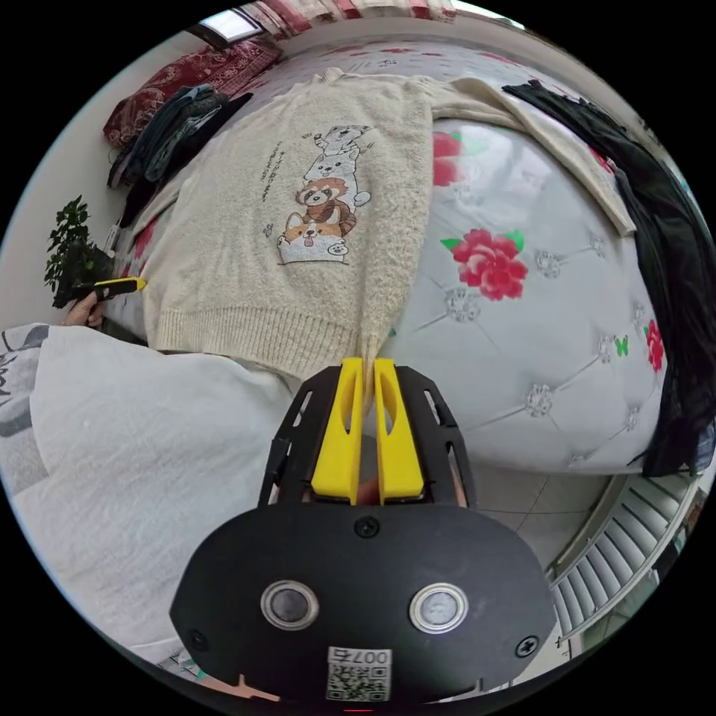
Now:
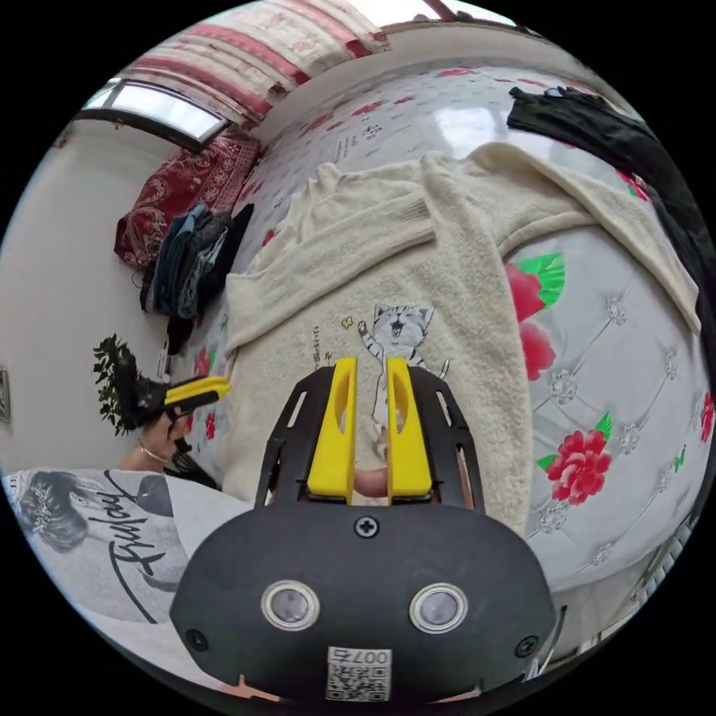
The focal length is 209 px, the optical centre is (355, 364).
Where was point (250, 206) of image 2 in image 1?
[250, 94]
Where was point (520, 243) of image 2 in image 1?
[451, 116]
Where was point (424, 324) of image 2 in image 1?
[364, 133]
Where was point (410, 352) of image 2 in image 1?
[348, 145]
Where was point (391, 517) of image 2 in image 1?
on the gripper
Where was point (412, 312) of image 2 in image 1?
[358, 129]
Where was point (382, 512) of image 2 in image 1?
on the gripper
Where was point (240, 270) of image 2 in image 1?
[222, 135]
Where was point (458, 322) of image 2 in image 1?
[389, 133]
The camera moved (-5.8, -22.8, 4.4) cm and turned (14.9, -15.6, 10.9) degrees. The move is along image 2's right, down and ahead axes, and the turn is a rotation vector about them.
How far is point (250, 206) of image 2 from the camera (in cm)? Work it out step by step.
In image 1: (250, 94)
Lens distortion: too large to triangulate
Depth ≈ 63.0 cm
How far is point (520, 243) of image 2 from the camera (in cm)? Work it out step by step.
In image 1: (451, 116)
Lens distortion: too large to triangulate
Depth ≈ 17.6 cm
